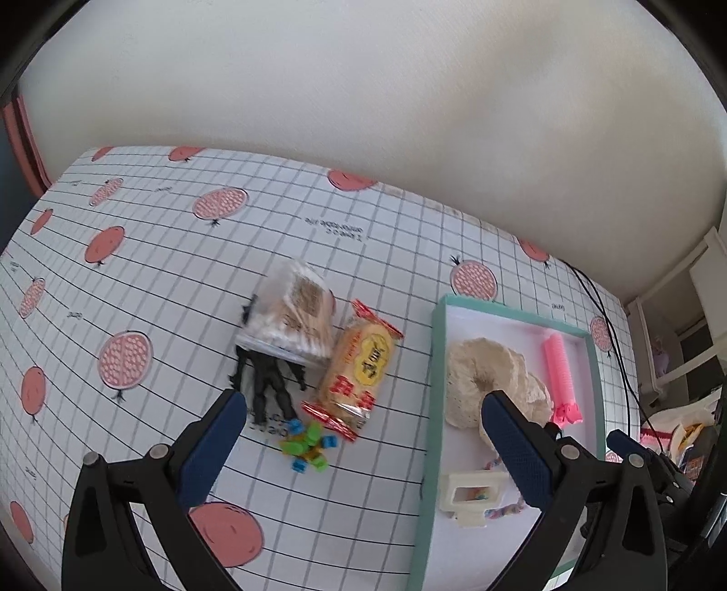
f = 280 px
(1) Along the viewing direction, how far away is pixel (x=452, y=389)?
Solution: 21 centimeters.
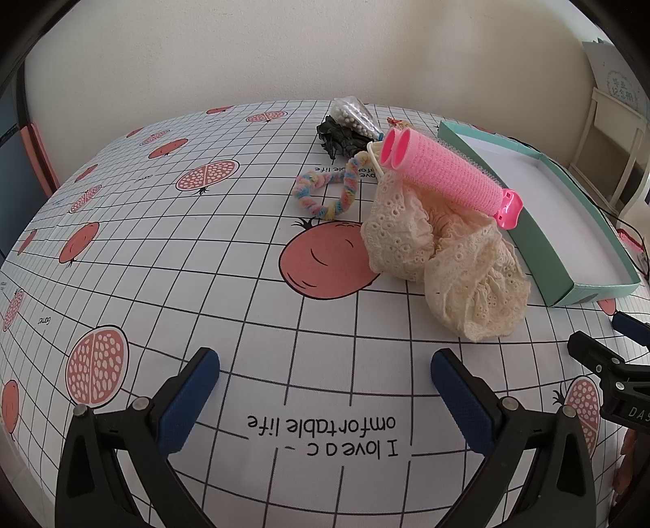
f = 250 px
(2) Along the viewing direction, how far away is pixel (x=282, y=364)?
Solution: 11 centimeters.
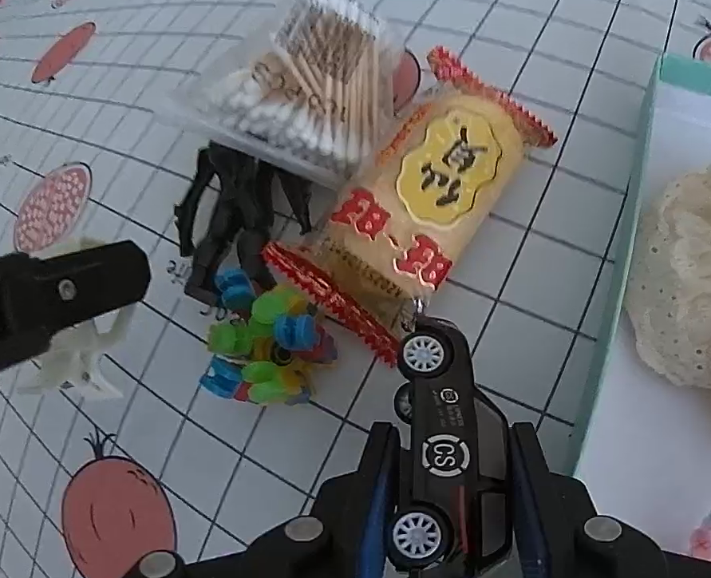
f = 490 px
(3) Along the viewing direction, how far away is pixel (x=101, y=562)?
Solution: 17 centimeters.
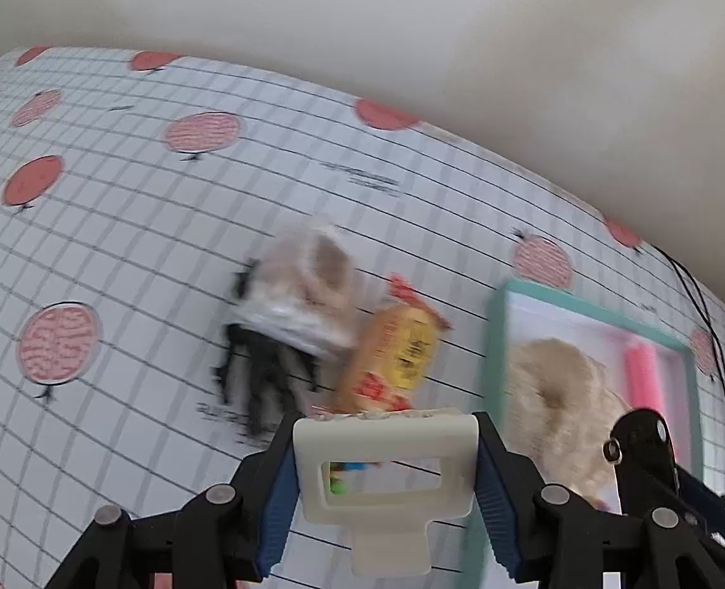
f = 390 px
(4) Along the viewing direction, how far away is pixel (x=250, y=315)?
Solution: 19 centimeters.
